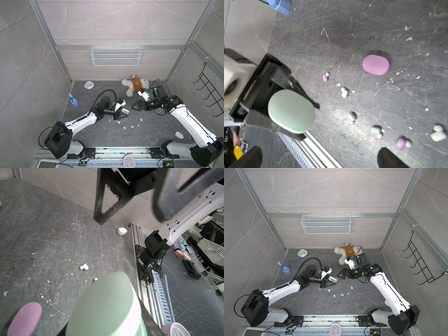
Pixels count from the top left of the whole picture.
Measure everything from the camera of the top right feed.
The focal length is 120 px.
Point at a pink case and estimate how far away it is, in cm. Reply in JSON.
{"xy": [375, 64], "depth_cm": 27.9}
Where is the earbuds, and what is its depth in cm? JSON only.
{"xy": [351, 116], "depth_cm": 32.4}
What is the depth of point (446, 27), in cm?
22.7
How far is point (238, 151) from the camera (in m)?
0.785
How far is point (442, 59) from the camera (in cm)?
22.8
